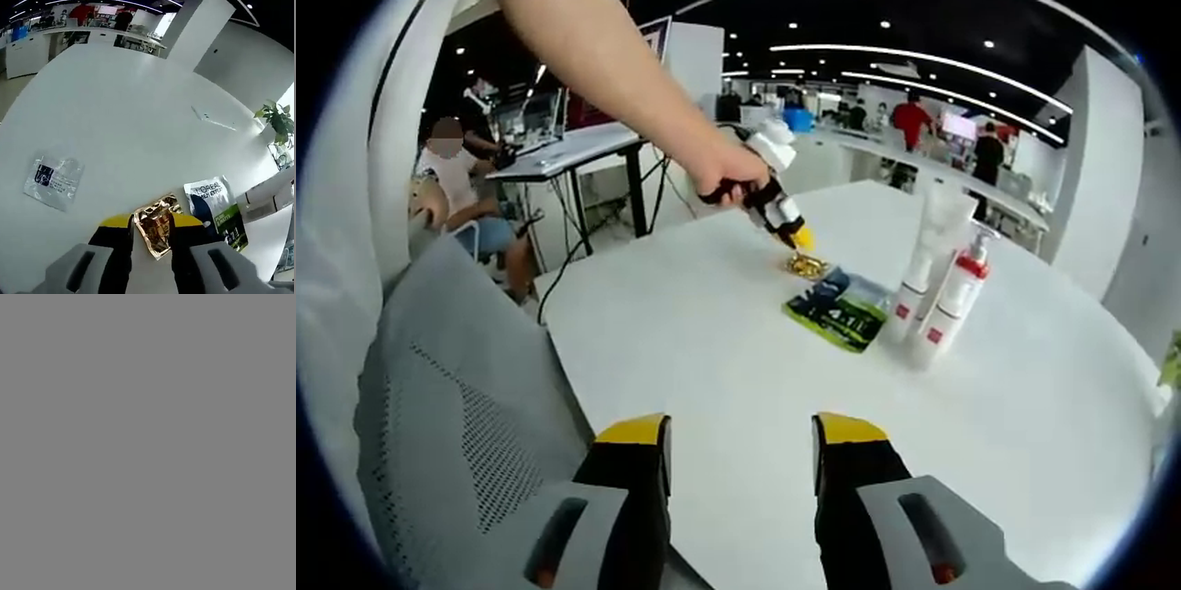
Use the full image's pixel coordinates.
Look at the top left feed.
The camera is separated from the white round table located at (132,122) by 209 millimetres.
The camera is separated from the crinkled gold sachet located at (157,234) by 118 millimetres.
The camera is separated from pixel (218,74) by 2264 millimetres.
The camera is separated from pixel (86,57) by 337 millimetres.
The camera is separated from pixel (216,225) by 145 millimetres.
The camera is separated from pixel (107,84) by 258 millimetres.
